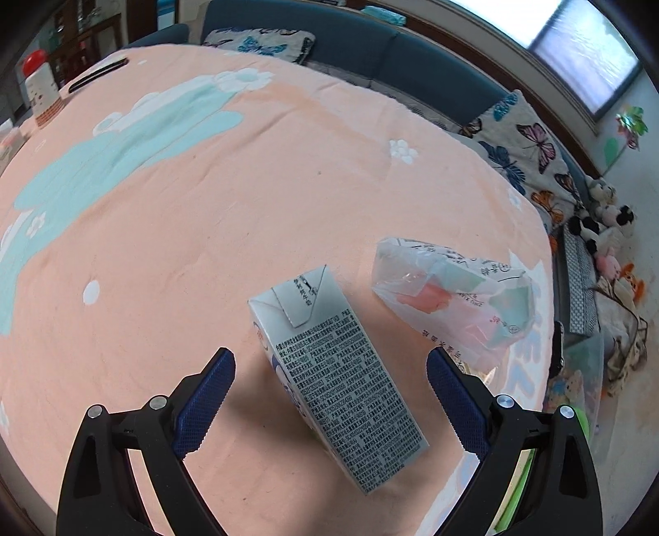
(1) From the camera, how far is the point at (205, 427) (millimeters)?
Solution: Looks like 74 mm.
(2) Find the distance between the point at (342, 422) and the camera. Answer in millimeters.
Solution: 94 mm or so.
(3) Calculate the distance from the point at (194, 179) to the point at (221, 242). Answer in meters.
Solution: The distance is about 0.073 m.
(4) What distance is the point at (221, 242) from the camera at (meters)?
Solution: It's 0.177 m away.
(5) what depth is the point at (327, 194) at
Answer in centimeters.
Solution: Estimated at 21.5 cm.
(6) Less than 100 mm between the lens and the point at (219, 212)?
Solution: No
